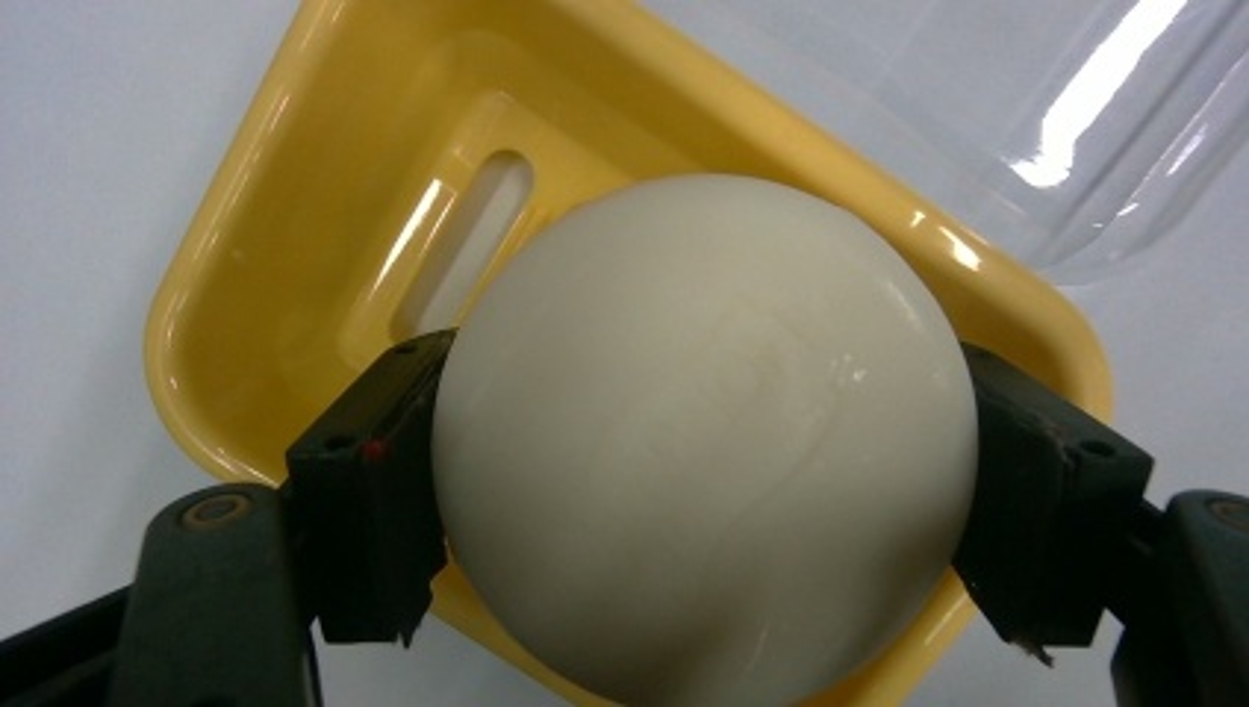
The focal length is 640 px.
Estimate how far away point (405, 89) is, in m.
0.11
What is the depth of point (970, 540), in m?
0.08
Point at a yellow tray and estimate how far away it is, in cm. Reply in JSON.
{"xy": [413, 86], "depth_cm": 10.9}
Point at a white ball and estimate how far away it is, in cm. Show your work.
Position in the image: (705, 419)
Edge pixels: (434, 440), (973, 440)
Size in pixels = 973 − 434 = 539 px
Real size ≈ 6.3 cm
Distance from the camera = focal length × real size ÷ size in pixels = 640 × 6.3 ÷ 539 = 7.5 cm
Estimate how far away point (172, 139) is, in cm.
13.0
